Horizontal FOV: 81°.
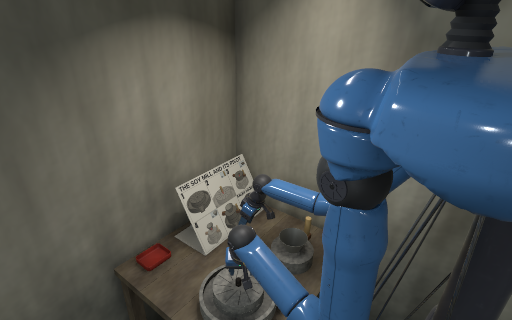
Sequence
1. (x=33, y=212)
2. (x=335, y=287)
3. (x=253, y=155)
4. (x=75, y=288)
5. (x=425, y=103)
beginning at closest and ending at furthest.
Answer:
(x=425, y=103) < (x=335, y=287) < (x=33, y=212) < (x=75, y=288) < (x=253, y=155)

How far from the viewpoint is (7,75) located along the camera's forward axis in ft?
2.41

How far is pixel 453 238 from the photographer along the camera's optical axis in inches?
41.67

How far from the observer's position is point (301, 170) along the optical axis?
1.36m

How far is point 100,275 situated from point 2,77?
2.424 ft

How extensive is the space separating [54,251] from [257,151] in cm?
90.0

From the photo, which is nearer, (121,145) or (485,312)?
(485,312)

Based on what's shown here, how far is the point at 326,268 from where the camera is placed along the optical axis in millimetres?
516

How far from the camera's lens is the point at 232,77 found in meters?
1.39

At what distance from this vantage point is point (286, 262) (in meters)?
1.12

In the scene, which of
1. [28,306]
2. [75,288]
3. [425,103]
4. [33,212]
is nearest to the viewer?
[425,103]

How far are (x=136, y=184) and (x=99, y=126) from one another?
0.884 feet

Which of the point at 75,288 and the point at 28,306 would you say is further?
the point at 75,288

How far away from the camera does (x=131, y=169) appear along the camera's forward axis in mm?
1092

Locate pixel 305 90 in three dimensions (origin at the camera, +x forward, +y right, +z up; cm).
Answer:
(121.3, 20.0, 28.1)

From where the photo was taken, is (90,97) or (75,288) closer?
(90,97)

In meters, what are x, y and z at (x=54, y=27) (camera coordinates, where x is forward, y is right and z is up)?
(0.784, -0.527, 0.347)

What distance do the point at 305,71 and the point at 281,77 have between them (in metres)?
0.12

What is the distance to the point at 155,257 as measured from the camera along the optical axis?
119.8 cm

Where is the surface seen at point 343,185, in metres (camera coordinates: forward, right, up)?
(0.426, 0.124, -0.036)

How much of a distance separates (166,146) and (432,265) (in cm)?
112.4

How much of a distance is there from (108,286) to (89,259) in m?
0.17

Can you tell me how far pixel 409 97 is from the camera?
284mm
